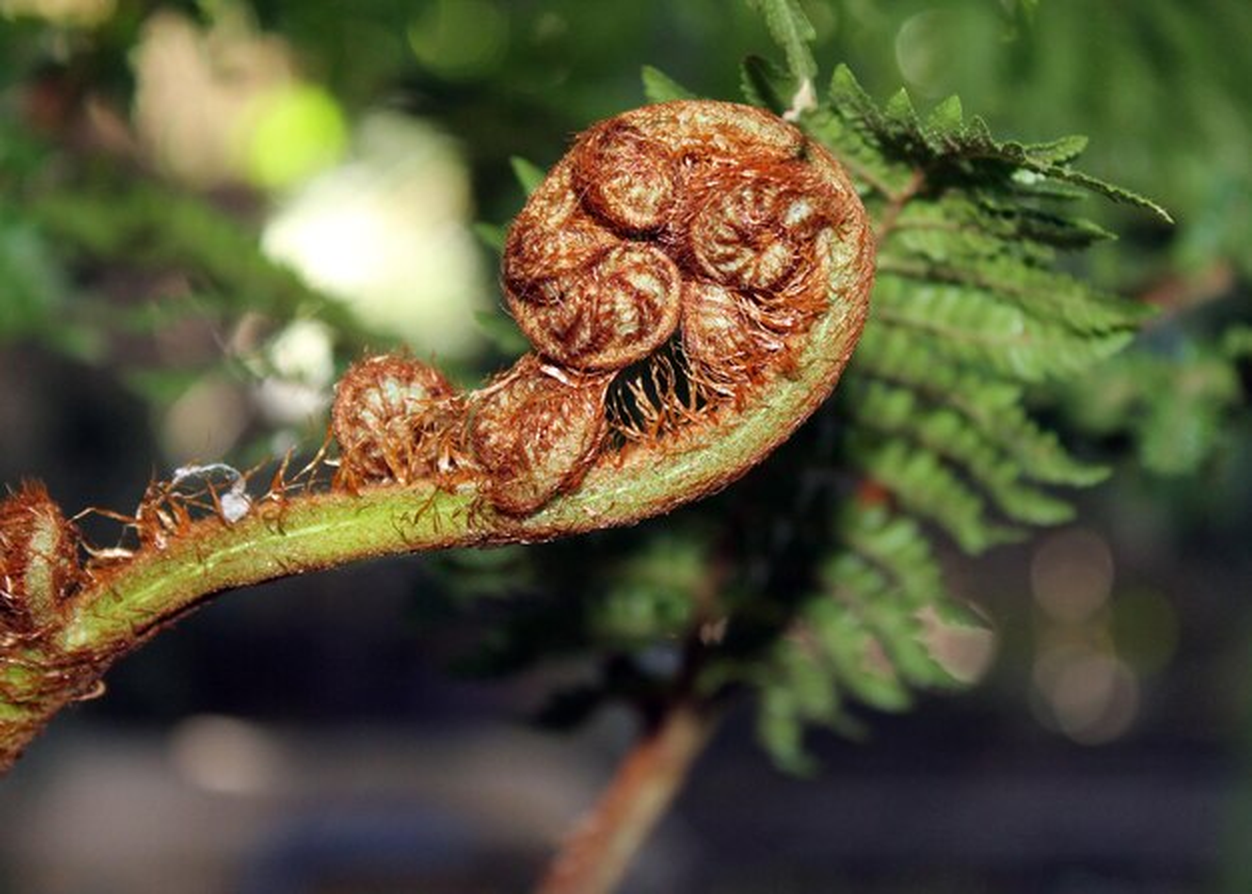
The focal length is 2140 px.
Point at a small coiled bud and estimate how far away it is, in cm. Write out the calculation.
Pixel: (535, 433)
Edges: (493, 503), (573, 375)
Apparent span = √((573 − 493)² + (503 − 375)²) = 151 px
True span ≈ 2.0 cm
Depth = focal length × true span ÷ apparent span = 2140 × 2.0 ÷ 151 = 28.3 cm
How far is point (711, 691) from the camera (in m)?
0.390
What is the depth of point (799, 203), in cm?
28.4
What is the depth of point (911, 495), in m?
0.379
